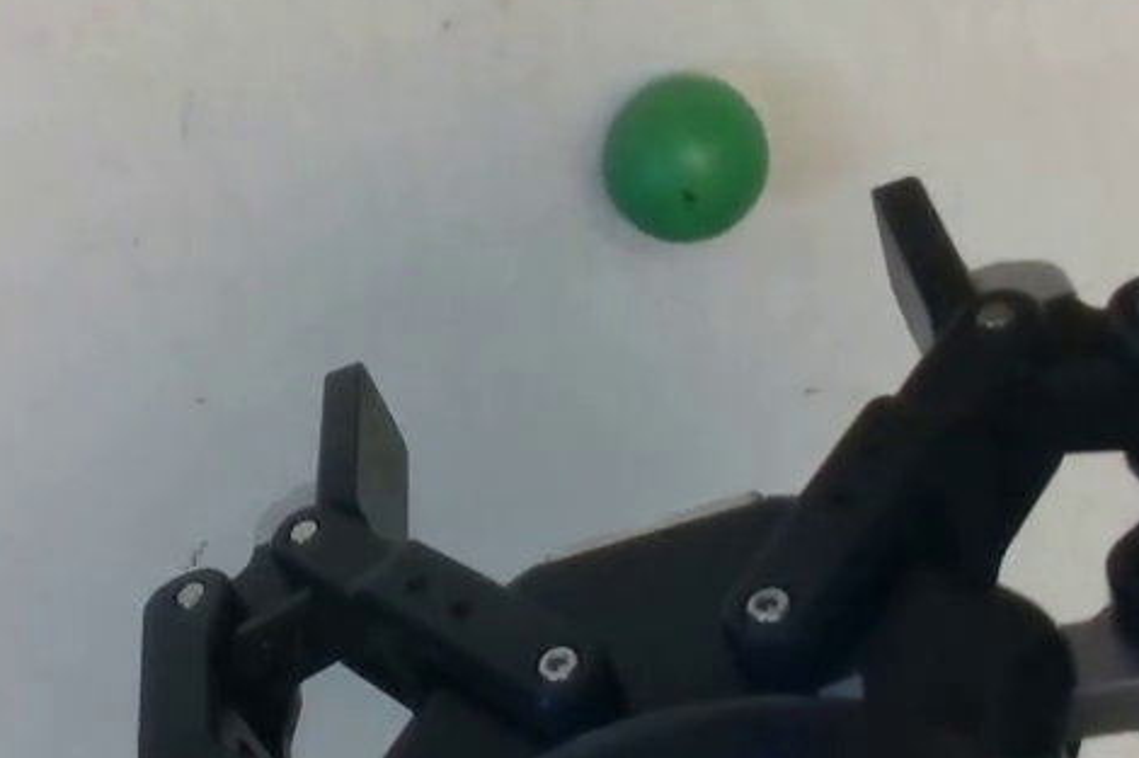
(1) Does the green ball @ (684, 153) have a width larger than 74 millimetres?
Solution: no
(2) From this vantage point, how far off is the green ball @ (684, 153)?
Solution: about 0.38 metres
